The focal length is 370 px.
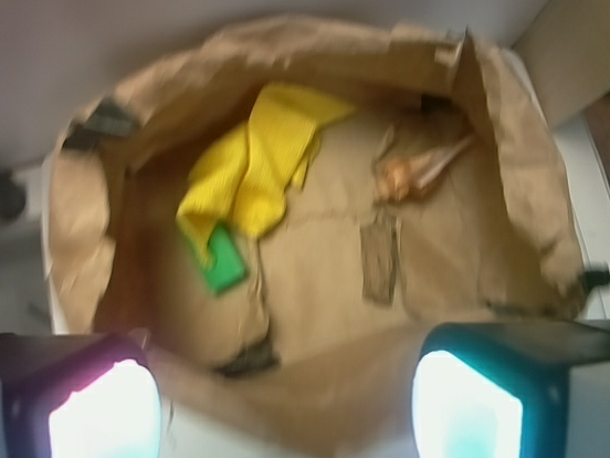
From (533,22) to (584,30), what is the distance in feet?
0.158

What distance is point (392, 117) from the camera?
284 mm

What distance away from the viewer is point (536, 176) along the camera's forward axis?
0.586 feet

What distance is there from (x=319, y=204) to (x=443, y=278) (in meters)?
0.103

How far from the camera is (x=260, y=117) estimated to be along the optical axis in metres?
0.246

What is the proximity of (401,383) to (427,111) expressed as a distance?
195 millimetres

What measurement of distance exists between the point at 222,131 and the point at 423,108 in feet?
0.501

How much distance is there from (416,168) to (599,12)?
14.2cm

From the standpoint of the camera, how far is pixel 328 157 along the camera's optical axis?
283 millimetres

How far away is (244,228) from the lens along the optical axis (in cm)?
26.2

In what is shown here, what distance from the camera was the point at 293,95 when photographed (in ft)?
0.831

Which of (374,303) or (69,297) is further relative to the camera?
(374,303)

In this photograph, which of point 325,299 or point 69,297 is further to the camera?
point 325,299

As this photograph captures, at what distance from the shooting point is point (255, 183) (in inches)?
9.83

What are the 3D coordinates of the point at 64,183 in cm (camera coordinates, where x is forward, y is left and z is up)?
(17.0, 12.0, 2.3)

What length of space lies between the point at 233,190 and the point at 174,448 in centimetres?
19.1

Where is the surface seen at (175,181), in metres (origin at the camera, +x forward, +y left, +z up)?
(0.276, 0.101, 0.037)

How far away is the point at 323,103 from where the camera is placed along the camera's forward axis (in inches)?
10.54

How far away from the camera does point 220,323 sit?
25.5 cm

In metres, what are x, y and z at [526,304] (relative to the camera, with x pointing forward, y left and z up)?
(0.218, -0.130, -0.044)

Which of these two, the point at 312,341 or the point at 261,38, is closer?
the point at 261,38
